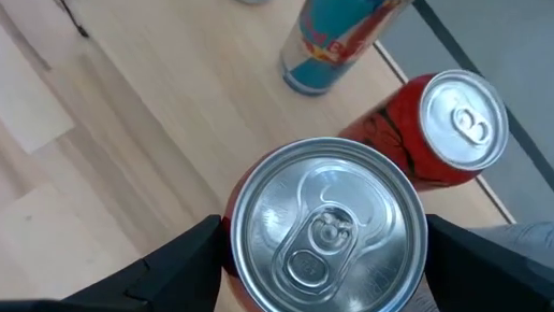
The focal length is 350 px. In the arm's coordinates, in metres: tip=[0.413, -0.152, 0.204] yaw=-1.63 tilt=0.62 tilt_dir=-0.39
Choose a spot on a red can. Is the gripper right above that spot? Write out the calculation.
Red can: pixel (327, 243)
Spot straight below the gripper: (326, 228)
Offset right in the image ≈ -0.003 m
Offset up in the image ≈ -0.005 m
Image right, in the arm's axes = (cos(yaw), sin(yaw)) = (cos(-1.63), sin(-1.63)) = (-0.059, -0.998)
Image up, in the arm's axes = (-sin(yaw), cos(yaw)) = (0.998, -0.059)
Move = offset right * image right + offset up * image up = -0.003 * (-0.059, -0.998) + (-0.005) * (0.998, -0.059) = (-0.005, 0.003) m
Goal = tip + move = (0.413, -0.152) + (-0.005, 0.003) = (0.408, -0.149) m
Distance to move = sqrt((-0.005)^2 + 0.003^2) = 0.006 m
Lined up (within 0.02 m)? 0.006 < 0.02, so yes
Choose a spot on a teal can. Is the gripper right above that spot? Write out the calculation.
Teal can: pixel (345, 27)
Spot straight below the gripper: (326, 228)
Offset right in the image ≈ 0.033 m
Offset up in the image ≈ 0.116 m
Image right, in the arm's axes = (cos(yaw), sin(yaw)) = (cos(-1.63), sin(-1.63)) = (-0.059, -0.998)
Image up, in the arm's axes = (-sin(yaw), cos(yaw)) = (0.998, -0.059)
Move = offset right * image right + offset up * image up = 0.033 * (-0.059, -0.998) + 0.116 * (0.998, -0.059) = (0.114, -0.040) m
Goal = tip + move = (0.413, -0.152) + (0.114, -0.040) = (0.527, -0.192) m
Distance to move = sqrt(0.114^2 + (-0.040)^2) = 0.121 m
Lined up (within 0.02 m)? 0.121 >= 0.02, so no
